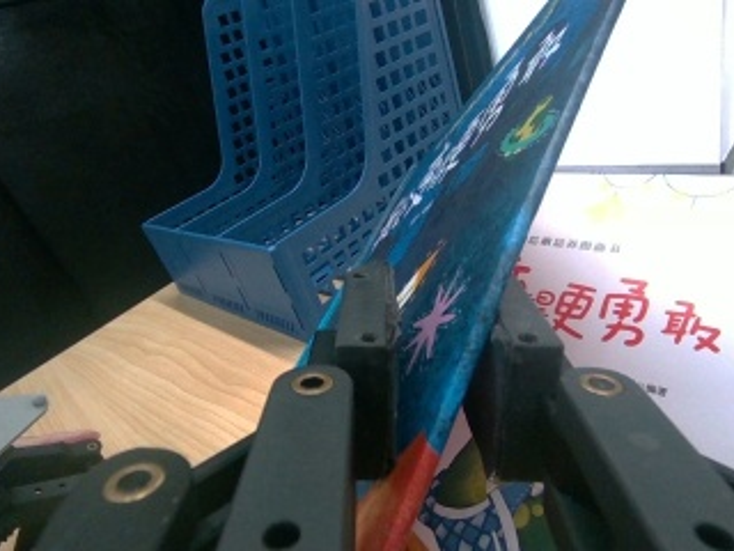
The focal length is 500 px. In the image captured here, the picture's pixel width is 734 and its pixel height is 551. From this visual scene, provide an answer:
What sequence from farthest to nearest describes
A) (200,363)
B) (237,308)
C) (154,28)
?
1. (154,28)
2. (237,308)
3. (200,363)

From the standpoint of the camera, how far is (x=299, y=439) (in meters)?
0.062

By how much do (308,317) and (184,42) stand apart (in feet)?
3.525

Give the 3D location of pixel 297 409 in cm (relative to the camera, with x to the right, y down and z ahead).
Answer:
(-0.9, 1.8, 6.7)

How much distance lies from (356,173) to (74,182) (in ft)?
2.858

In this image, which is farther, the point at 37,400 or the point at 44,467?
the point at 44,467

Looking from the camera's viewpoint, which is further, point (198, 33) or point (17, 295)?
point (198, 33)

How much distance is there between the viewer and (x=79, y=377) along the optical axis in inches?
18.87

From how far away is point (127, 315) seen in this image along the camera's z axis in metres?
0.571

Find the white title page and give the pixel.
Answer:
[691,311]

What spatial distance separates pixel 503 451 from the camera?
78 millimetres

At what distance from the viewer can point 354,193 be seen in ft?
1.339

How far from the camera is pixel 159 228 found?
1.650 ft

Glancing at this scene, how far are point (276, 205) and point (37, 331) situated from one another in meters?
0.912

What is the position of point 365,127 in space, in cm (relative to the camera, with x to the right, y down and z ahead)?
(-0.1, -12.1, 41.0)

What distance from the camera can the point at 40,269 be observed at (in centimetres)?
108.2

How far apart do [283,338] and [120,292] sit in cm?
93.2

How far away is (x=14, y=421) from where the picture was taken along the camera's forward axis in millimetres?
212
